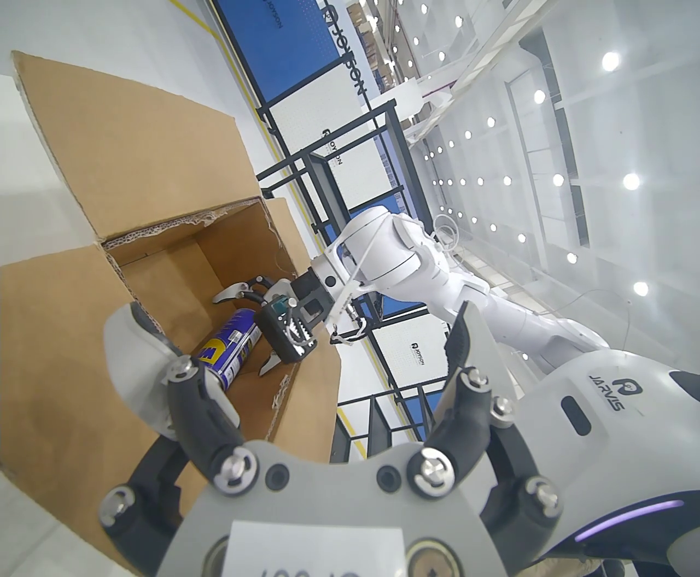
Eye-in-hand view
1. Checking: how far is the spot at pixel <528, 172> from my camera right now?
437.9cm.
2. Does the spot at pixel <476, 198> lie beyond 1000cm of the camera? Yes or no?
No.
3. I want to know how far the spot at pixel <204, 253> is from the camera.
47.9cm.
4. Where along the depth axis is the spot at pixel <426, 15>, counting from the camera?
395.4cm.
